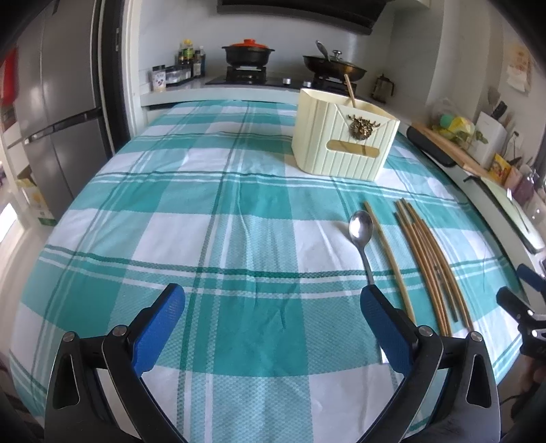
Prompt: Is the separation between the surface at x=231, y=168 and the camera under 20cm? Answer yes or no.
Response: No

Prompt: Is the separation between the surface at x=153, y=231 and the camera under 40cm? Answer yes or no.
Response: Yes

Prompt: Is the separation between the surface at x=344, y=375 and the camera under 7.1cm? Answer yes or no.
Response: No

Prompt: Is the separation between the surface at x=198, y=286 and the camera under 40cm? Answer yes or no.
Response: Yes

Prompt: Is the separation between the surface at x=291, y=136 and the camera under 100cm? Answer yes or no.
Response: Yes

